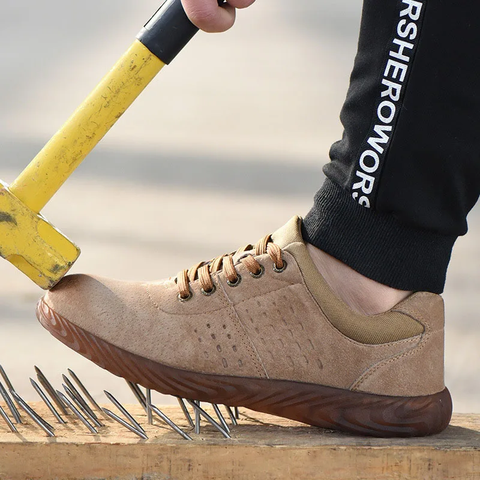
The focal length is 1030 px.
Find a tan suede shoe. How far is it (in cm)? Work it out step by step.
Position in the image: (265, 340)
Endpoints: (40, 301), (442, 373)
Apparent size = √((442 − 40)² + (373 − 301)²) = 408 px
Actual size ≈ 28.3 cm
Distance = focal length × actual size / apparent size = 1030 × 28.3 / 408 = 71.4 cm
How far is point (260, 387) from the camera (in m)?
0.71
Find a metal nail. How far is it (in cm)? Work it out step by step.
Position in the image: (81, 401)
Endpoints: (62, 375), (100, 426)
Apparent size = √((100 − 62)² + (426 − 375)²) = 64 px
Actual size ≈ 4.7 cm
Distance = focal length × actual size / apparent size = 1030 × 4.7 / 64 = 75.6 cm
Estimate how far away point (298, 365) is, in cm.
70.9
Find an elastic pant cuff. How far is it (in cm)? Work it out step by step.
Position in the image: (377, 243)
Endpoints: (309, 212), (445, 275)
Apparent size = √((445 − 309)² + (275 − 212)²) = 150 px
Actual size ≈ 10.4 cm
Distance = focal length × actual size / apparent size = 1030 × 10.4 / 150 = 71.4 cm
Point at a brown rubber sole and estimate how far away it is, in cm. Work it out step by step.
Position in the image: (264, 390)
Endpoints: (39, 321), (441, 429)
Apparent size = √((441 − 39)² + (429 − 321)²) = 416 px
Actual size ≈ 28.8 cm
Distance = focal length × actual size / apparent size = 1030 × 28.8 / 416 = 71.3 cm
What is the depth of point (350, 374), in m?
0.71
